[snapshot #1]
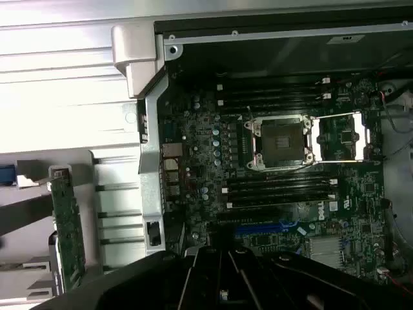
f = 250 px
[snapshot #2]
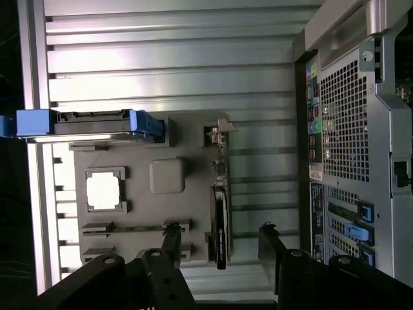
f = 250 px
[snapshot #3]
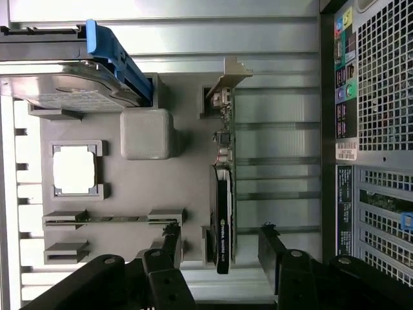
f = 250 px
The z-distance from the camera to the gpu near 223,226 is twenty-one centimetres.
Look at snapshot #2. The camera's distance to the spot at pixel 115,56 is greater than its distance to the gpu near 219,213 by eight centimetres.
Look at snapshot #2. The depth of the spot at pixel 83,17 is thirty-five centimetres.
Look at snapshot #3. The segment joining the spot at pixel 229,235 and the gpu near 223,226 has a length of one centimetre.
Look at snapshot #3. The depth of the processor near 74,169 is twenty-seven centimetres.
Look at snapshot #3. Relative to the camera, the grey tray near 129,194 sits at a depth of twenty-eight centimetres.
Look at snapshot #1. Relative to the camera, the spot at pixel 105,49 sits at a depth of thirty-six centimetres.
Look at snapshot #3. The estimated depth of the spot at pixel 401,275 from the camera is twenty-one centimetres.
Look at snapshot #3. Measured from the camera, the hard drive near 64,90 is eighteen centimetres away.
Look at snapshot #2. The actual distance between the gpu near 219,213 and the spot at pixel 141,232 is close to twelve centimetres.
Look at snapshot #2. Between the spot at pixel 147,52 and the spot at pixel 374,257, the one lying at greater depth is the spot at pixel 147,52.
